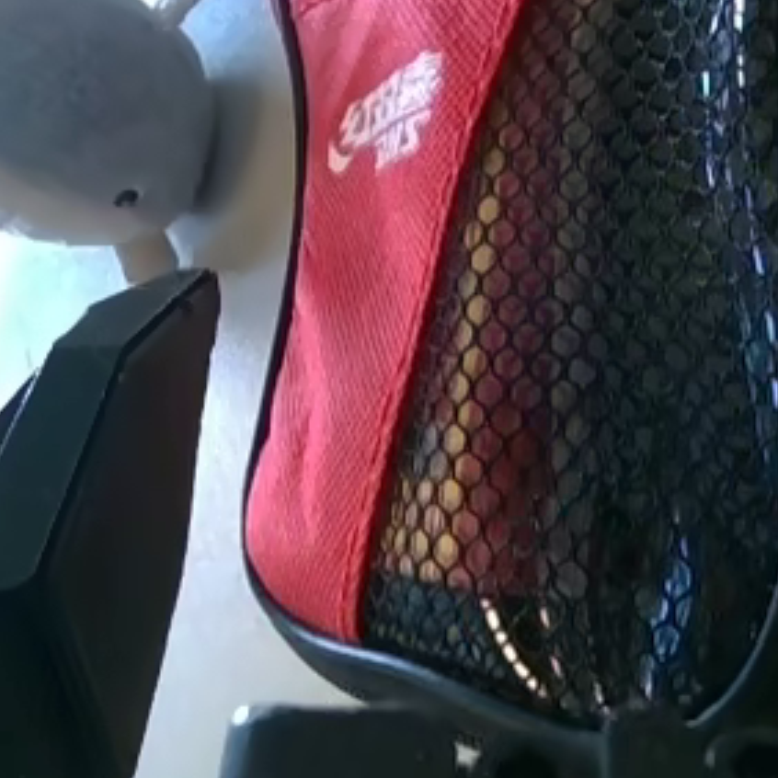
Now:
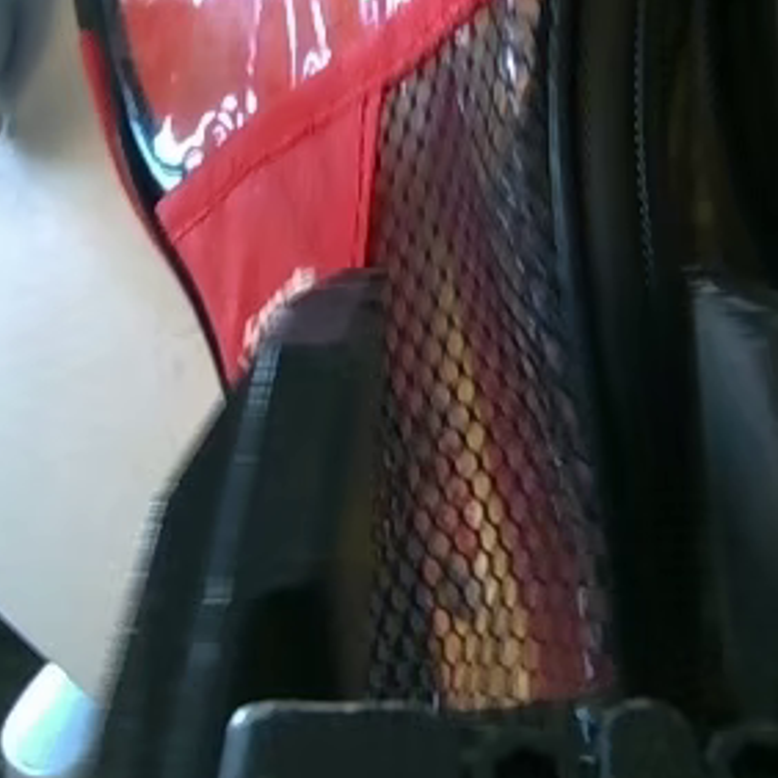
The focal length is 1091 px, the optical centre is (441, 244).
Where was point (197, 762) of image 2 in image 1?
on the gripper
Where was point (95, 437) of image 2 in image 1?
[241, 669]
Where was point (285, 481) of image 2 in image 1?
on the gripper
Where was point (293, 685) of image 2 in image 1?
on the gripper
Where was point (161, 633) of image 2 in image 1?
on the gripper
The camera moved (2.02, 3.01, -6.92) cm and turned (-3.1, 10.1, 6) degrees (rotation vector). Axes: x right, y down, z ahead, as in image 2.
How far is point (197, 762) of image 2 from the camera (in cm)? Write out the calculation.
Match in image 1: it moves with the camera, so can't triangulate
Depth by eye ≈ 6.8 cm
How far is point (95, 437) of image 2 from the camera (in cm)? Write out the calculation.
Match in image 1: (241, 669)
Lens distortion: small
Without the rotation = (241, 669) rotated by (3.1, -10.1, -6) degrees = (85, 649)
Parallax in y = 649 - 437 = 212 px
Pixels from centre = 649 - 244 = 405 px
Depth = (focal length * move down - pixels from centre * move ahead) / parallax = (1091 * 3.01 - 405 * (-6.92)) / 212 = (3283.91 - (-2802.6)) / 212 = 6086.51 / 212 = 28.7 cm
